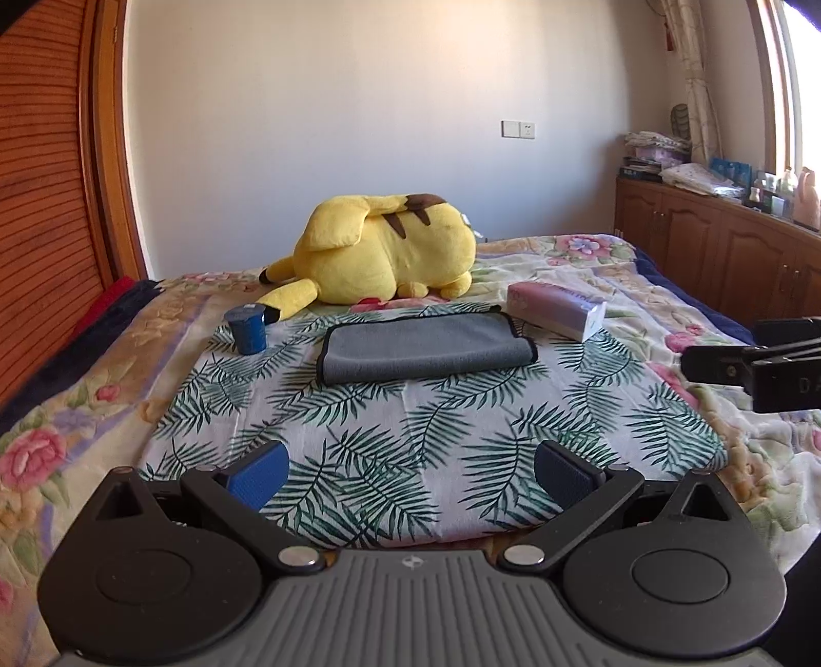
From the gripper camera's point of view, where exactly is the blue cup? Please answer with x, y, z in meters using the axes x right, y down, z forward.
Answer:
[-0.246, -0.040, 0.531]
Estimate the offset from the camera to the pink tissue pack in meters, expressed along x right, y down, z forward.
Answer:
[0.220, -0.070, 0.565]
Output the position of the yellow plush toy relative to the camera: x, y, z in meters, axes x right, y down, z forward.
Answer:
[-0.068, -0.193, 0.729]
